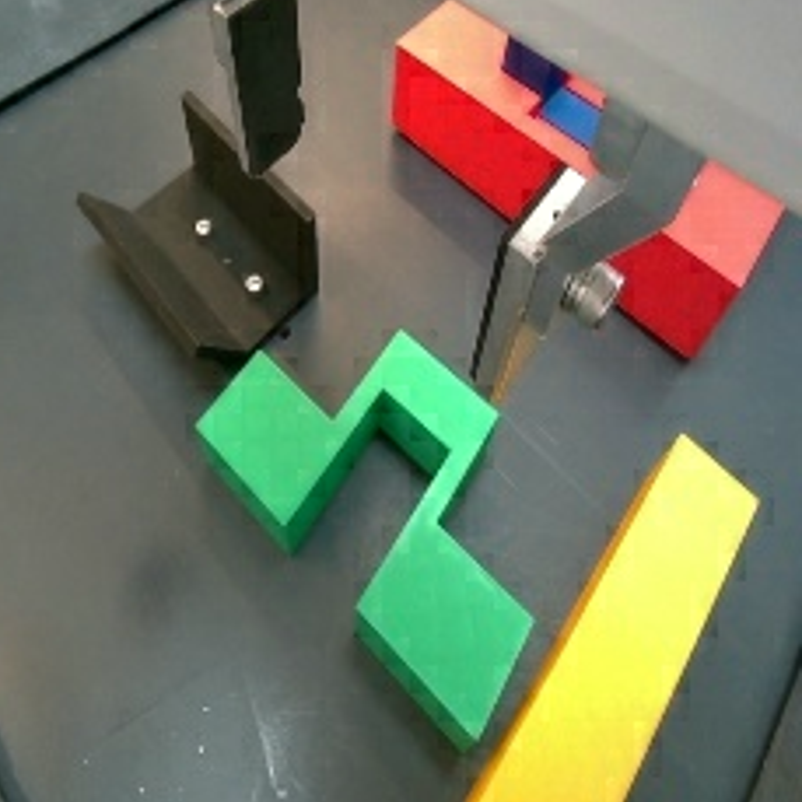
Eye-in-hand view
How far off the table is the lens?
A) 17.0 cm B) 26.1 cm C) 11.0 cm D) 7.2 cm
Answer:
B
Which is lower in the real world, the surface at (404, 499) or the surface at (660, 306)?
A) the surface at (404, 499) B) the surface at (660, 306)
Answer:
A
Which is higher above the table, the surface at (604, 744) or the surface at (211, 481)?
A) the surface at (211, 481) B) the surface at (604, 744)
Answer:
B
